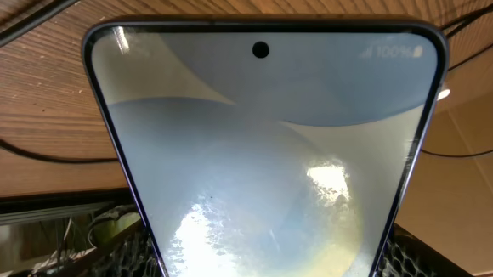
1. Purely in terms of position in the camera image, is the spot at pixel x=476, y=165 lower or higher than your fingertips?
higher
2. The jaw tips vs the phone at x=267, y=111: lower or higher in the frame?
lower
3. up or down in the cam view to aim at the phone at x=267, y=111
up
